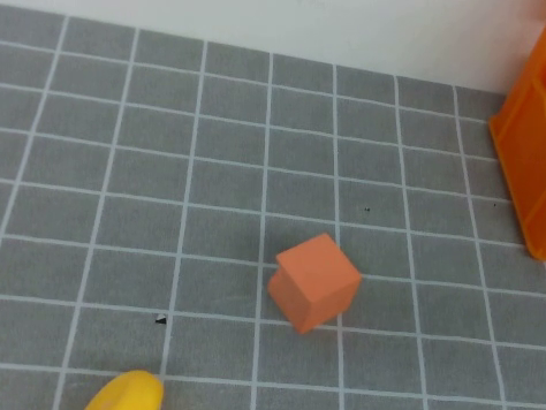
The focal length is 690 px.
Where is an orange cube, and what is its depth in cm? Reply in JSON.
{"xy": [313, 285], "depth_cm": 38.2}
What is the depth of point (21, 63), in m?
0.479
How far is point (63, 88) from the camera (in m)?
0.475
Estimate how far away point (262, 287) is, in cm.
41.9
